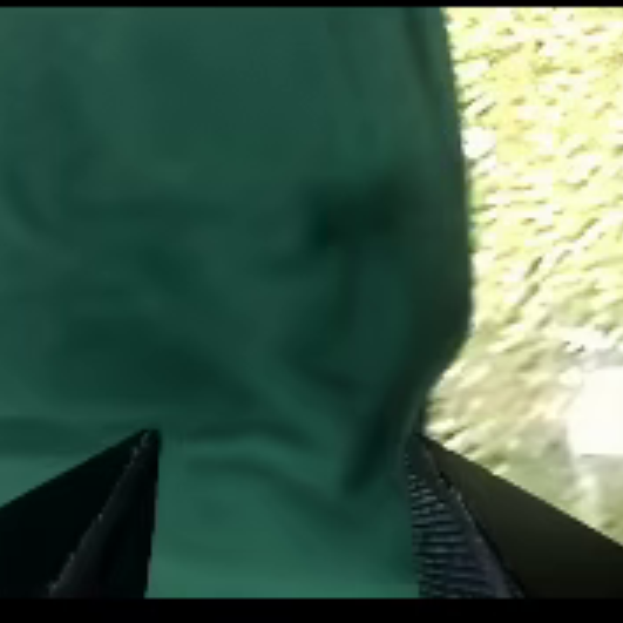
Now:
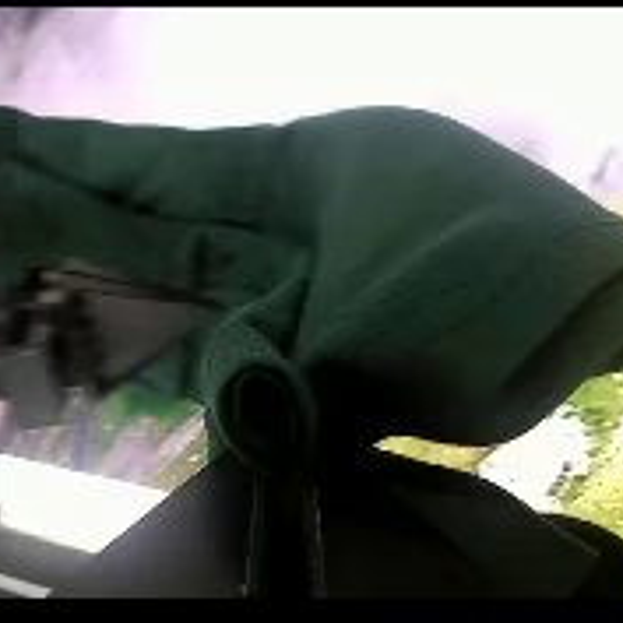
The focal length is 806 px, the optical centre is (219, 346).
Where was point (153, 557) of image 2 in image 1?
on the gripper
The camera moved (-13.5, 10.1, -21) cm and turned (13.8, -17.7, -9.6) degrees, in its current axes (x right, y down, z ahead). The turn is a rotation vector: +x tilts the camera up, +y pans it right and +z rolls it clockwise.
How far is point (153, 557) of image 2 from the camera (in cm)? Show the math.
In image 1: it moves with the camera, so can't triangulate
Depth ~ 11.4 cm
